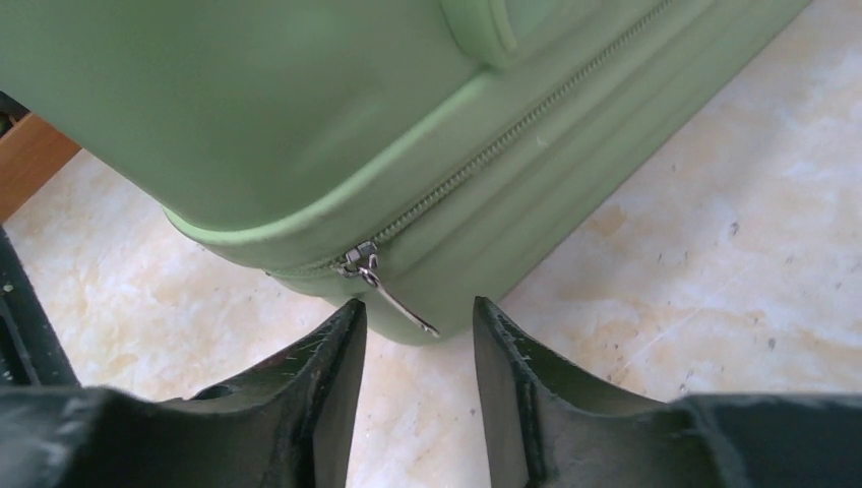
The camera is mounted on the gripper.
From this vantage point, how far off is the luggage? Answer: 0.107m.
Sideways adjustment for the luggage? Answer: 0.008m to the left.
